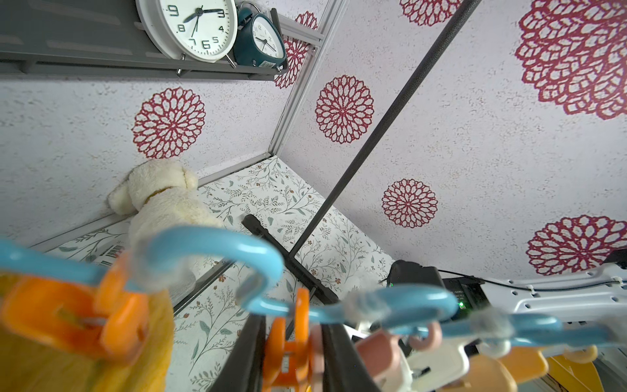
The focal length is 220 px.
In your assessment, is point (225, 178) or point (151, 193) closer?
point (151, 193)

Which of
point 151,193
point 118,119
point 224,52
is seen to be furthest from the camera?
point 151,193

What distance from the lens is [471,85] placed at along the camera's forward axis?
1.934ft

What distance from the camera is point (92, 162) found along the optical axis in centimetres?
40.6

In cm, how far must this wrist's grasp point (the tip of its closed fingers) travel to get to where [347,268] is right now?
62.4

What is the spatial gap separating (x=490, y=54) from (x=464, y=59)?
5.3cm

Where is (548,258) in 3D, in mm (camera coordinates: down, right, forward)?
(171, 714, 623)

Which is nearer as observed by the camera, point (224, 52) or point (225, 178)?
point (224, 52)

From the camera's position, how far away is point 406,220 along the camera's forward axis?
2.620ft

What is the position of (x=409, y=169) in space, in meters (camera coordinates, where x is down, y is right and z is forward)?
(-0.078, 0.377, 0.740)

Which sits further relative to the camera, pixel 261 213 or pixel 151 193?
pixel 261 213

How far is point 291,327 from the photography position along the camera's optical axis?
0.274ft

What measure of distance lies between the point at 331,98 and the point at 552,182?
660 mm

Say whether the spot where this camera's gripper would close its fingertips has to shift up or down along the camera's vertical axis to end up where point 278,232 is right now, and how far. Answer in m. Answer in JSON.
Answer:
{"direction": "down", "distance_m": 0.058}

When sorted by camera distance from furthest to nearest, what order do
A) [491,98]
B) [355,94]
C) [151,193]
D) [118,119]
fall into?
1. [355,94]
2. [491,98]
3. [151,193]
4. [118,119]

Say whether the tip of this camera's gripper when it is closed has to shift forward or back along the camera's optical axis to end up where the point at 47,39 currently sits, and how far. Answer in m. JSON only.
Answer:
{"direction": "forward", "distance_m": 0.114}

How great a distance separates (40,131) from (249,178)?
19.62 inches

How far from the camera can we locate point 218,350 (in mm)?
387

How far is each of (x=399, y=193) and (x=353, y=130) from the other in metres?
0.270

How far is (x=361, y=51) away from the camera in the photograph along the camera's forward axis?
2.297ft

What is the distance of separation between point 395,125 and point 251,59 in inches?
20.59

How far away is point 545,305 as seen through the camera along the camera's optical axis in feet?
1.017

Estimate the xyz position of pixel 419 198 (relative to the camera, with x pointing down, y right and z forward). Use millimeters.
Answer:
(14, 418, 752)

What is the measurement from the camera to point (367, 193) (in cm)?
84.5

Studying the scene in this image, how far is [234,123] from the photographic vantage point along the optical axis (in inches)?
26.77

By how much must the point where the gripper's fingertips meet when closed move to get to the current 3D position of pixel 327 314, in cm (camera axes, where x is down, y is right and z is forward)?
(-0.9, 1.1, -1.6)

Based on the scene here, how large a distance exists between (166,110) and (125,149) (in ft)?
0.359
